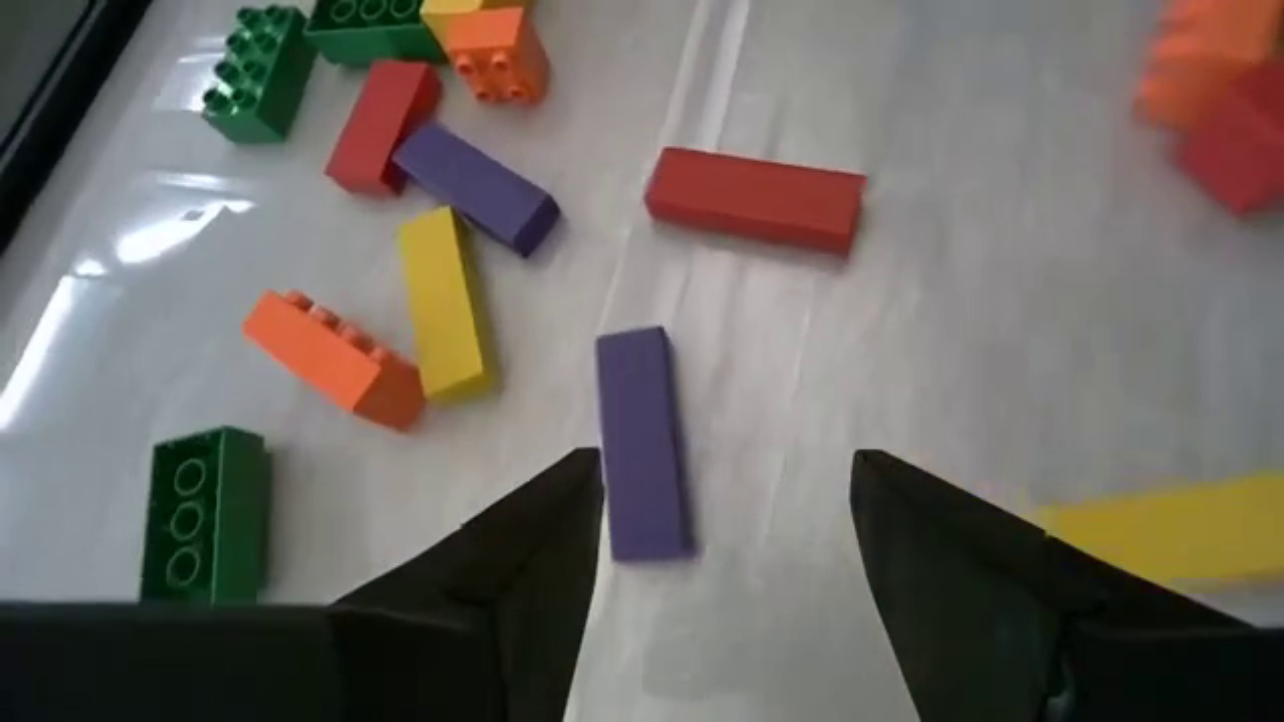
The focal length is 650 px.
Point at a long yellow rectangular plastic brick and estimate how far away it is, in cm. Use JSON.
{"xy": [448, 309], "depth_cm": 24.2}
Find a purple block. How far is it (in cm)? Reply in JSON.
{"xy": [514, 211], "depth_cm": 25.0}
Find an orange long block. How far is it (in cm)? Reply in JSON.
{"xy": [1214, 37], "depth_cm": 19.3}
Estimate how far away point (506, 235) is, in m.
0.248
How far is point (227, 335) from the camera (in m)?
0.281
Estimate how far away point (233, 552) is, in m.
0.227
